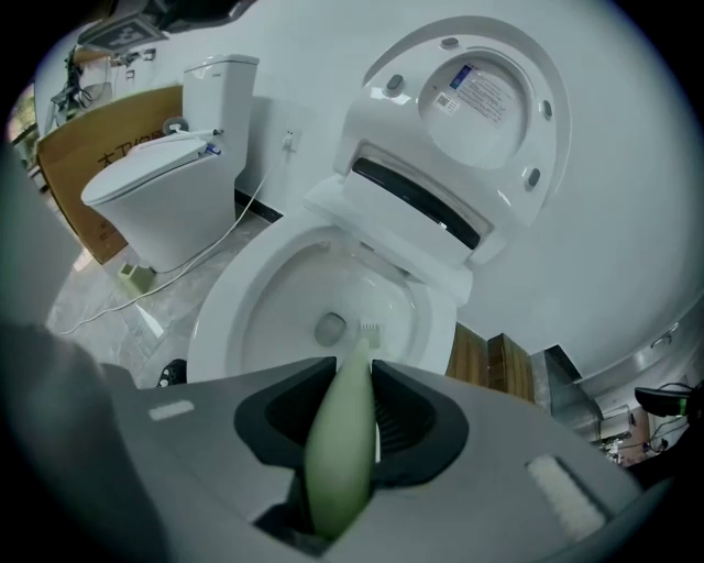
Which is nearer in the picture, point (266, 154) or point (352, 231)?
point (352, 231)

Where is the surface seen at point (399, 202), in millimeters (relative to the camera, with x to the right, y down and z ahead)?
(83, -141, 285)

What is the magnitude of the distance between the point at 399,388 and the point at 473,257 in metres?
0.33

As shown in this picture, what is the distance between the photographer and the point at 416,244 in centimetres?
31.3

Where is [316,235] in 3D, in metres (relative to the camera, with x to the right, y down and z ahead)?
(-0.075, -0.084, 0.314)

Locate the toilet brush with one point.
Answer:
(339, 452)

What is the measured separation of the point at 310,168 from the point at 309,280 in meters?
0.44

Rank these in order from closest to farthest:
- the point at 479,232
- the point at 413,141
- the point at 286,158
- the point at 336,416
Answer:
1. the point at 336,416
2. the point at 413,141
3. the point at 479,232
4. the point at 286,158

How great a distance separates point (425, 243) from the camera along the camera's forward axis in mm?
306

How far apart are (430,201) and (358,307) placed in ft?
0.99

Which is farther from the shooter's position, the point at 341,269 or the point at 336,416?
the point at 341,269

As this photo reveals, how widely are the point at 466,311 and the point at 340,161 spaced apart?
771 millimetres

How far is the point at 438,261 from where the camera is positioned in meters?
0.32

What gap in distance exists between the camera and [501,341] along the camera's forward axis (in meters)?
0.64

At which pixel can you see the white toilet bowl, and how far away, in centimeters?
(270,291), 28.0 centimeters

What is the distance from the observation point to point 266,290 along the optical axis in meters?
0.27

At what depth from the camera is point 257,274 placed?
20.8 centimetres

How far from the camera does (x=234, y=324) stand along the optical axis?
0.538 ft

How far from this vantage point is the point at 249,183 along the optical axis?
0.68 meters
